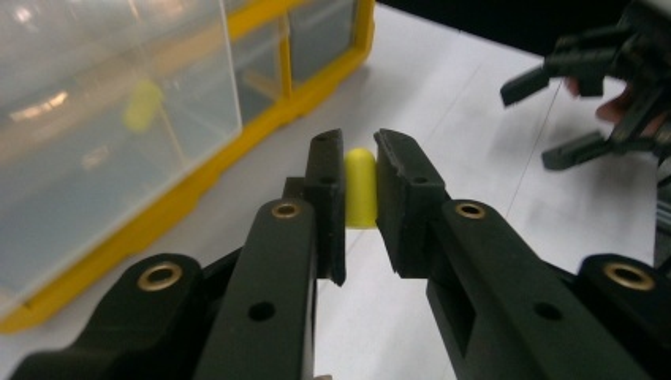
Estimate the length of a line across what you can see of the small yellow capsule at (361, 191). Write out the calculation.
Physical size ≈ 2.3 cm
Opposite edges: (361, 148), (361, 228)
Size in the image = 228 - 148 = 80 px
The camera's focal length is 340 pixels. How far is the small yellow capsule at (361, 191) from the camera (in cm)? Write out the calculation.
Distance = focal length * physical size / size in the image = 340 * 2.3 / 80 = 9.8 cm
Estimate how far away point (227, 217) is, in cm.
27.1
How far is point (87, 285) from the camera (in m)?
0.219
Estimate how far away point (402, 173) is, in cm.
8.5
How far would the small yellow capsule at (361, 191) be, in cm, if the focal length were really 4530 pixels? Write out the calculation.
Distance = focal length * physical size / size in the image = 4530 * 2.3 / 80 = 130.2 cm
